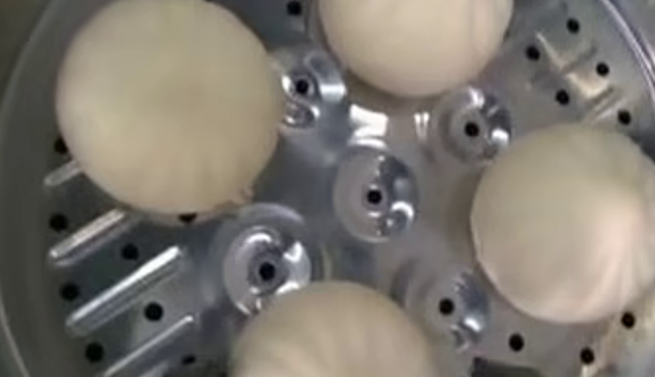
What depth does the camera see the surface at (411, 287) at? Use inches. 9.7
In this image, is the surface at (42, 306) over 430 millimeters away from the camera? No.
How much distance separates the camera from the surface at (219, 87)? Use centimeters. 20.1
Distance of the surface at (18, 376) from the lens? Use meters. 0.203
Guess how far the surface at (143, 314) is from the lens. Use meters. 0.228
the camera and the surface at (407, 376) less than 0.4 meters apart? Yes.
